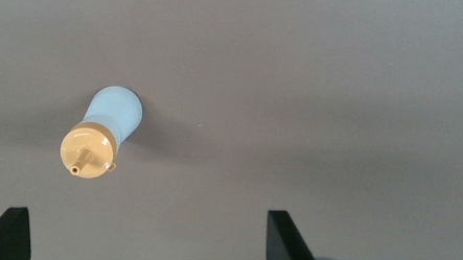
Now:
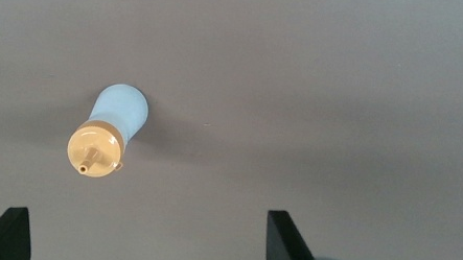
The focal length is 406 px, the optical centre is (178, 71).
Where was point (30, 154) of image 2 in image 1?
[26, 157]
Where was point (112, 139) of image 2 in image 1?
[104, 140]
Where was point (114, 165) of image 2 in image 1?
[106, 166]
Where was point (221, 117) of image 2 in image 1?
[214, 117]
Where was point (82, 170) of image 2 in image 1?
[74, 171]
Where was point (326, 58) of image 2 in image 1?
[318, 58]
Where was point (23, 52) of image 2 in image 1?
[17, 56]
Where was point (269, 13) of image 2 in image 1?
[260, 13]
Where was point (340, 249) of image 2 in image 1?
[336, 247]
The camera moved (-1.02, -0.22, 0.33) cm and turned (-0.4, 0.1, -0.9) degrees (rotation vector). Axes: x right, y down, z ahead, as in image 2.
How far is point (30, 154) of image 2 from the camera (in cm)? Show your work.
Same point in image 1: (26, 157)
Lens distortion: small
Corrected for the turn = (26, 157) rotated by (0.4, -0.1, 0.9) degrees = (24, 152)
Parallax in x = 24 - 30 = -6 px, too small to triangulate
Depth ~ 56.9 cm
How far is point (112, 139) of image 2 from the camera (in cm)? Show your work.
Same point in image 1: (104, 140)
Lens distortion: small
Corrected for the turn = (104, 140) rotated by (0.4, -0.1, 0.9) degrees = (102, 136)
Parallax in x = 102 - 112 = -10 px
Pixels from centre = 102 - 178 = -76 px
Depth = (focal length * move right - pixels from centre * move ahead) / parallax = (406 * (-1.02) - (-76) * 0.33) / (-10) = (-414.12 - (-25.08)) / (-10) = -389.04 / (-10) = 38.9 cm
